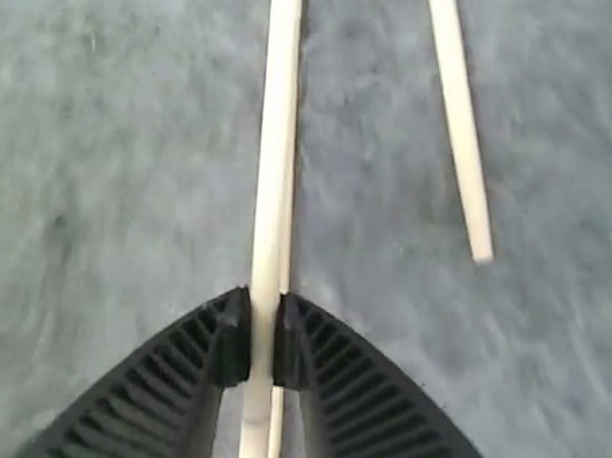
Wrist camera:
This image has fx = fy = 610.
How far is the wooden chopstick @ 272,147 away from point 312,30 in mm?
~30 mm.

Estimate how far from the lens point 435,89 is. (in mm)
~144 mm.

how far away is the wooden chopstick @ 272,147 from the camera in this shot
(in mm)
~149 mm.

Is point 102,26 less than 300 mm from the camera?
Yes.

